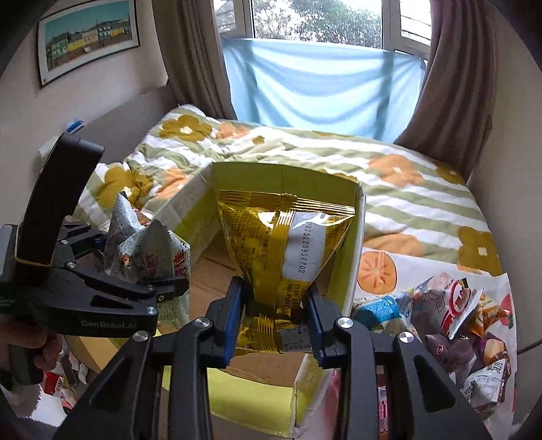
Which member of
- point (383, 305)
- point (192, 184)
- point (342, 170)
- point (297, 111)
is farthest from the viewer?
point (297, 111)

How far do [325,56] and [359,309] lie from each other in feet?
4.625

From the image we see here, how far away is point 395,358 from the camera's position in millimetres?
58

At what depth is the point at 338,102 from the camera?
1134 mm

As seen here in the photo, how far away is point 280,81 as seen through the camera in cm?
114.6

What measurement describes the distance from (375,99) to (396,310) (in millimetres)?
1367

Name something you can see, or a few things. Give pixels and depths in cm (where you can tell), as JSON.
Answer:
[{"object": "bed", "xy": [339, 159], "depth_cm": 88.2}, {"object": "curtained window", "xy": [322, 20]}]

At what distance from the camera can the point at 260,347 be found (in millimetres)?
109

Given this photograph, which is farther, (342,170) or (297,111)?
(297,111)

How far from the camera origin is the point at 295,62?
102.3cm

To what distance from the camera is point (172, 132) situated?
0.966 metres

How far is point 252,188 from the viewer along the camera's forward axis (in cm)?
33.5

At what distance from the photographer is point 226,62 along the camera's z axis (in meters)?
1.098

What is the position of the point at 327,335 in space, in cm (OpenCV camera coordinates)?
(2.2, 4.2, 7.4)

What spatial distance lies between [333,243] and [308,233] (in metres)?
0.014

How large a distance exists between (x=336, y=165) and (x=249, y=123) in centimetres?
65.2

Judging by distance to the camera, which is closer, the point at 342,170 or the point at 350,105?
the point at 342,170

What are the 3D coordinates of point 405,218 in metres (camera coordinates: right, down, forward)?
(0.476, -0.043, 0.628)
